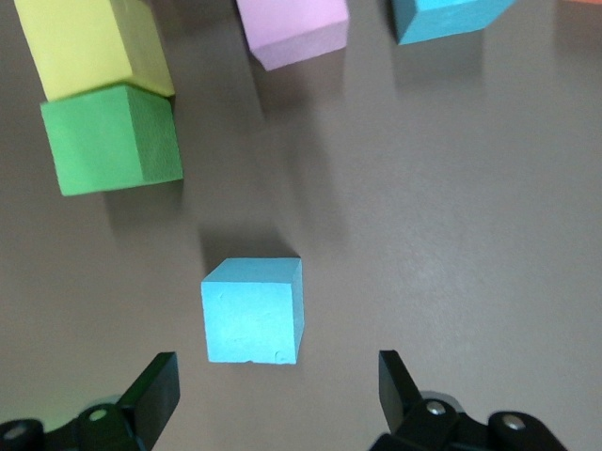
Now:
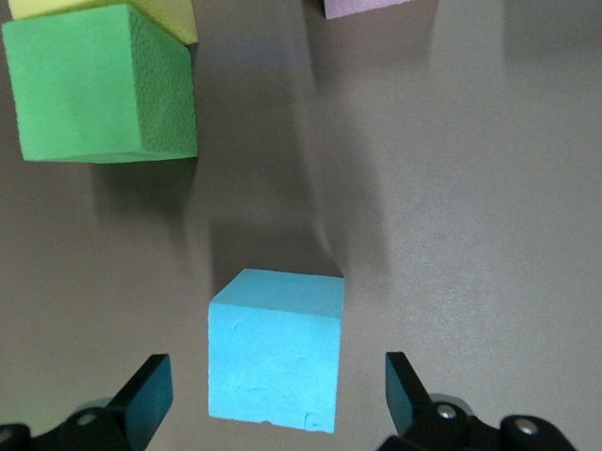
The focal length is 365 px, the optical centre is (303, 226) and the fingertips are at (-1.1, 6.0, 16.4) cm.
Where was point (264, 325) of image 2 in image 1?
[240, 293]
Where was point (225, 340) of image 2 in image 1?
[215, 306]
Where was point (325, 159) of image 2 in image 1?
[278, 171]
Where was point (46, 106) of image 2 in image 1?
[74, 158]
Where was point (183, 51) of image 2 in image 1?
[165, 103]
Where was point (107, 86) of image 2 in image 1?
[116, 141]
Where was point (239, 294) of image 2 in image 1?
[222, 275]
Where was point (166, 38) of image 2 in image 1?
[152, 98]
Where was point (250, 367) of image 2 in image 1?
[234, 324]
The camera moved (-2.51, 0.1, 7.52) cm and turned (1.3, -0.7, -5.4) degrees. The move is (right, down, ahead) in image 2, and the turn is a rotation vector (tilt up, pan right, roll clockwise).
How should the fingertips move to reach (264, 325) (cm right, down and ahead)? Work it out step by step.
Match in image 1: (240, 293)
Lens distortion: small
Without the rotation = (240, 293) rotated by (-1.3, 0.7, 5.4) degrees = (238, 295)
Parallax in y = 295 − 325 = -30 px
Pixels from centre = 295 − 226 = 69 px
Depth = (focal length × move down − pixels from centre × move ahead) ÷ parallax = (365 × 0.1 − 69 × 7.52) ÷ (-30) = (36.5 − 518.88) ÷ (-30) = -482.38 ÷ (-30) = 16.1 cm
Right of the camera = (x − centre x) × depth ÷ focal length = (264 − 303) × 16.1 ÷ 365 = -1.7 cm
Down from the camera = (y − centre y) × depth ÷ focal length = (325 − 226) × 16.1 ÷ 365 = 4.4 cm
Offset = (right, down, depth) − fingertips = (-1.7, 4.4, 16.1) − (-1.1, 6.0, 16.4) = (-0.6, -1.6, -0.3) cm
If I closed now, would that point be between the fingertips? maybe
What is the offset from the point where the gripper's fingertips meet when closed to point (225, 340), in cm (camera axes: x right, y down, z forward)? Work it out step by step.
Match in image 1: (215, 306)
Lens distortion: small
Without the rotation = (215, 306) rotated by (-1.3, 0.7, 5.4) degrees = (212, 306)
Parallax in y = 306 − 340 = -34 px
Pixels from centre = 306 − 226 = 80 px
Depth = (focal length × move down − pixels from centre × move ahead) ÷ parallax = (365 × 0.1 − 80 × 7.52) ÷ (-34) = (36.5 − 601.6) ÷ (-34) = -565.1 ÷ (-34) = 16.6 cm
Right of the camera = (x − centre x) × depth ÷ focal length = (225 − 303) × 16.6 ÷ 365 = -3.5 cm
Down from the camera = (y − centre y) × depth ÷ focal length = (340 − 226) × 16.6 ÷ 365 = 5.2 cm
Offset = (right, down, depth) − fingertips = (-3.5, 5.2, 16.6) − (-1.1, 6.0, 16.4) = (-2.4, -0.8, 0.2) cm
If I closed now, would that point be between the fingertips? maybe
